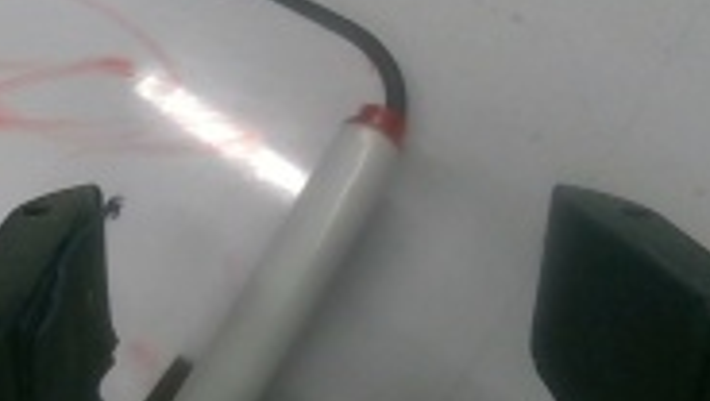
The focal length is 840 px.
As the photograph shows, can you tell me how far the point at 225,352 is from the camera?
4.82 inches

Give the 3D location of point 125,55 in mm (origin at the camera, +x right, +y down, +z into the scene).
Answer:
(-43, -27, 152)

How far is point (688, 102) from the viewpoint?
15.2 centimetres

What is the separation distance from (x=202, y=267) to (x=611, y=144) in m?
0.072

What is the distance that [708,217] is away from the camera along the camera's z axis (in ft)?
0.467

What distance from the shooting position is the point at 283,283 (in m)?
0.130

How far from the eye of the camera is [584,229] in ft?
0.309

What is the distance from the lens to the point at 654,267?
0.274 feet

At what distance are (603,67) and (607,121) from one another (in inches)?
0.44

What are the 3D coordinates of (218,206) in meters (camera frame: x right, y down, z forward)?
(-0.023, 0.001, 0.139)

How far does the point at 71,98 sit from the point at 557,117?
86 mm

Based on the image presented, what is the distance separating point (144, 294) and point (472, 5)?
0.081 m

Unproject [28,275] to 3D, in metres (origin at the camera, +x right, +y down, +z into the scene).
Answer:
(-0.030, 0.007, 0.074)

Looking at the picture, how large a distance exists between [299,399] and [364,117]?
0.050m

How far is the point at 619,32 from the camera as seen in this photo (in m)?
0.159

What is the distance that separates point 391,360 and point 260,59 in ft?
0.195

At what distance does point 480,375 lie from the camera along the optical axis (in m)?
0.130

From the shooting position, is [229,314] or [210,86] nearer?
[229,314]

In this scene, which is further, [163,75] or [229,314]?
[163,75]

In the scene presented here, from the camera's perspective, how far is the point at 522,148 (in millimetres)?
147
